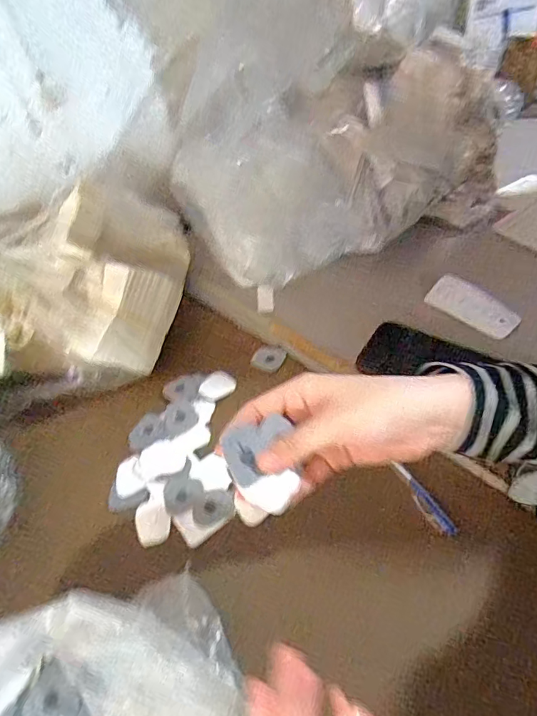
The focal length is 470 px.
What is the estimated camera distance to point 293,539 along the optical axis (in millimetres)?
402

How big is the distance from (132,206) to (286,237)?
0.204 metres

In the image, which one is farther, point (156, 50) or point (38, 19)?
point (156, 50)

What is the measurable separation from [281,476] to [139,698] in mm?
155

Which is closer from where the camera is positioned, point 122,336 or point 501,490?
point 501,490

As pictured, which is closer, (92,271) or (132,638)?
(132,638)

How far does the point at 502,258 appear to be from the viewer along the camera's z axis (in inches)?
23.83

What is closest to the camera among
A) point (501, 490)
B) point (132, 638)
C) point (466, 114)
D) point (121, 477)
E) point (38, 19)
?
point (132, 638)

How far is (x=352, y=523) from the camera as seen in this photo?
404mm

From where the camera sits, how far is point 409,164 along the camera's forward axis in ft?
1.606

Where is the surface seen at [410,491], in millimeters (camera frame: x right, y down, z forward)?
(122, 115, 404)

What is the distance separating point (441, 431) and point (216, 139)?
414mm

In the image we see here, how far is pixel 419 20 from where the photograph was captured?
0.568 metres

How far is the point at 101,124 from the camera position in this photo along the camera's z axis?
0.601 meters

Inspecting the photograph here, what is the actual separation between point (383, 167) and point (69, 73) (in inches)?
15.15

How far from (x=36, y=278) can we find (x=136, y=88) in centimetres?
31.0

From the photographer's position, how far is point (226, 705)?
0.266 metres

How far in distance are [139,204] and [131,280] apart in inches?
4.75

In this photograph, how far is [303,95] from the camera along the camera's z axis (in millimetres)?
577

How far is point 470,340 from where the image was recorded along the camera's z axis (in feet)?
1.723

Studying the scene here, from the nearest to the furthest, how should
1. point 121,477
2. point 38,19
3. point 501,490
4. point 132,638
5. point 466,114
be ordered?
point 132,638 → point 501,490 → point 121,477 → point 38,19 → point 466,114

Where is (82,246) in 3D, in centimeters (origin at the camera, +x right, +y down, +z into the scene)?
(-19.5, -11.7, 49.1)

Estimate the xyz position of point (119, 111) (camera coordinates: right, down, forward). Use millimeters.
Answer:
(-194, -322, 613)
